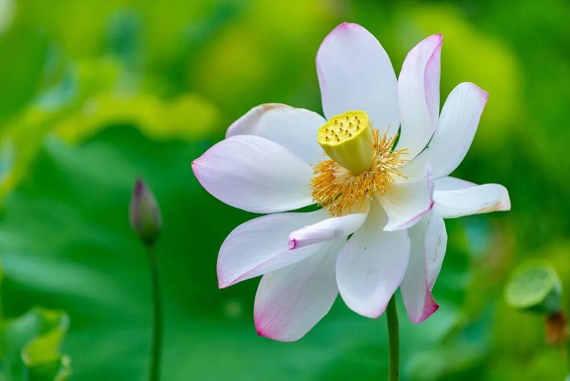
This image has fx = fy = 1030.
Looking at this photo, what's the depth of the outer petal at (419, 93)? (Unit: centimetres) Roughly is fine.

55 cm.

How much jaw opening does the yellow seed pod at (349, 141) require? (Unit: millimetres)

28 mm.

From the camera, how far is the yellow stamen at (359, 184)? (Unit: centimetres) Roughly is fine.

57 cm.

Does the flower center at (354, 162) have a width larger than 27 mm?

Yes.

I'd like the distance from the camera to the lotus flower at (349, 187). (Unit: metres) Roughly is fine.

0.57 m.

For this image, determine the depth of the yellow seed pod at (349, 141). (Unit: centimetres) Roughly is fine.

54 cm.

